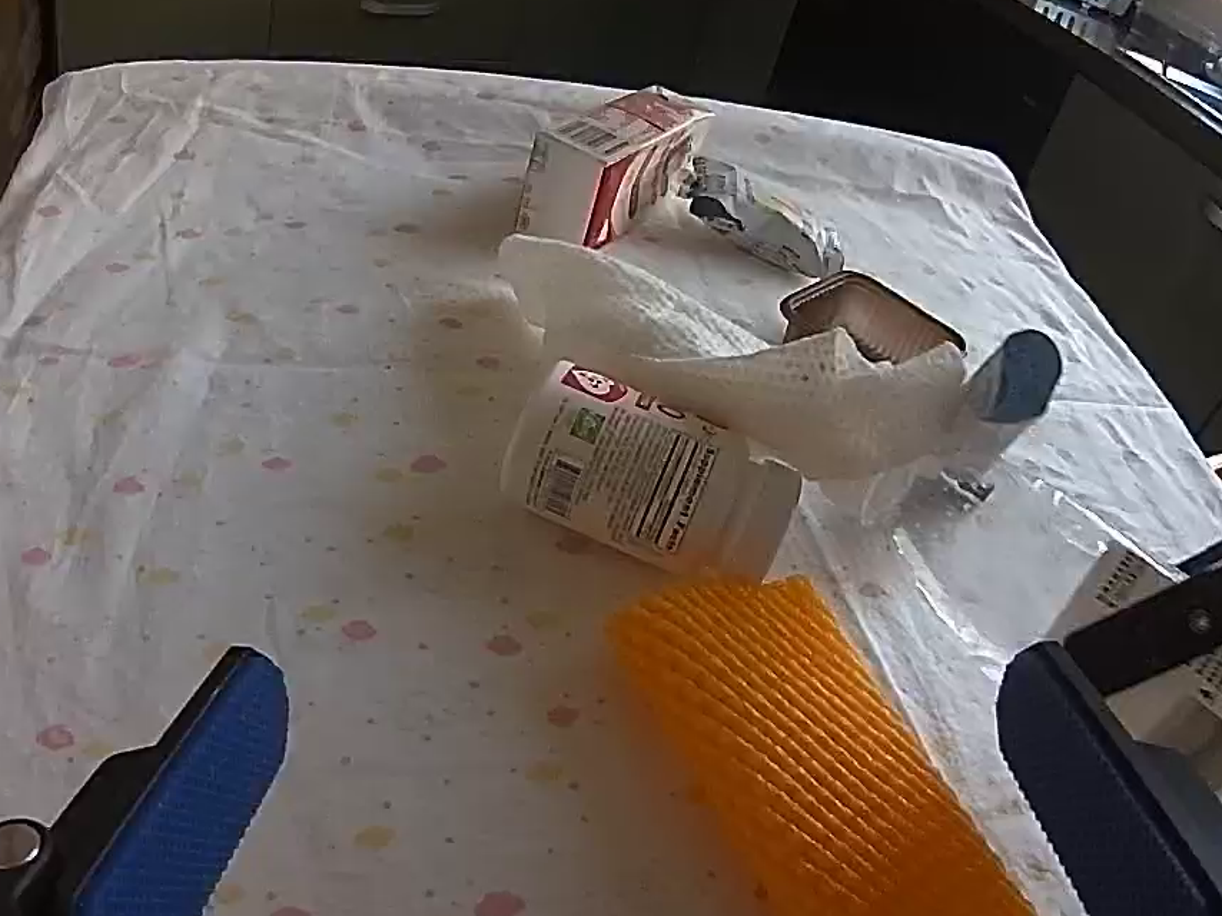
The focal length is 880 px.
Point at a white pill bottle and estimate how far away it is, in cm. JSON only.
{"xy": [640, 477], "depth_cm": 24.9}
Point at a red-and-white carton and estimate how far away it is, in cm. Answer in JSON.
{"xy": [613, 162], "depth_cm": 35.8}
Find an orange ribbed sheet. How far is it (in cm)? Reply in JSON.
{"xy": [824, 806], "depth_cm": 19.5}
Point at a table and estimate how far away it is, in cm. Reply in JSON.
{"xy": [182, 364], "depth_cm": 28.1}
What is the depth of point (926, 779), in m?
0.207
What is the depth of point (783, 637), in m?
0.235
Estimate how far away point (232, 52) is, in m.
1.339
